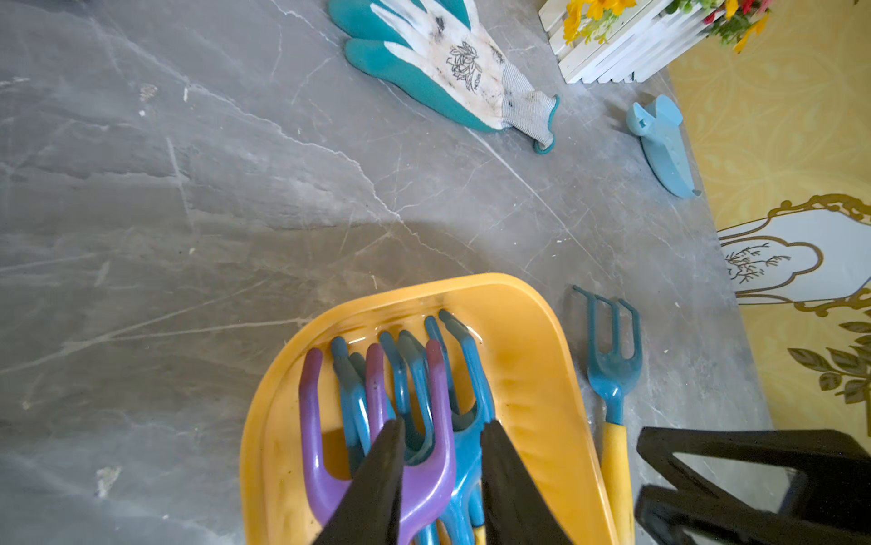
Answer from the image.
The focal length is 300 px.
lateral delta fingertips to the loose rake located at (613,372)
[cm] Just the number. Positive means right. +15.3
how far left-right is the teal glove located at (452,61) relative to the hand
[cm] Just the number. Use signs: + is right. +1.3
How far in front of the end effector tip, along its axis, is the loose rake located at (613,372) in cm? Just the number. 13.3
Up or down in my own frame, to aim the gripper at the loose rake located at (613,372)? down
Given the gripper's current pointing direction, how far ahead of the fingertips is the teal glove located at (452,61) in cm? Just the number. 23.9
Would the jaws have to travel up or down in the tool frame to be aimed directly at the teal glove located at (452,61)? up
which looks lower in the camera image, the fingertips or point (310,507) point (310,507)
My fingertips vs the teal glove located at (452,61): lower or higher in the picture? lower
